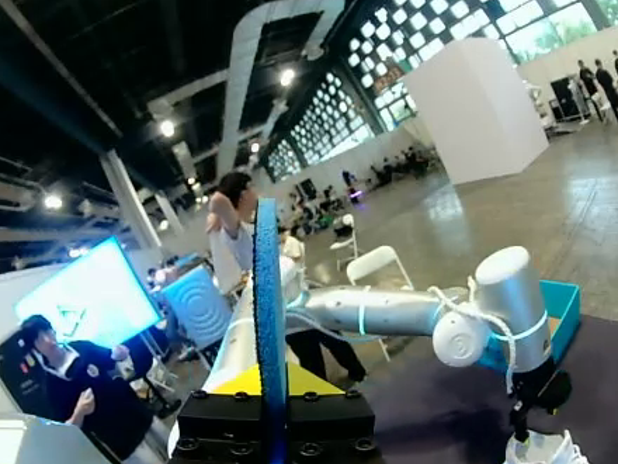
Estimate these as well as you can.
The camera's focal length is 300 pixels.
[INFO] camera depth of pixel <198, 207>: 23.7 feet
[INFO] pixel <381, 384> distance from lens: 3.1 feet
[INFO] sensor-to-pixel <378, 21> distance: 18.9 feet
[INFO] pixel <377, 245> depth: 16.7 feet
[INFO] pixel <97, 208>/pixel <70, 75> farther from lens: pixel <97, 208>
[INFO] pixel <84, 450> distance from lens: 3.2 feet
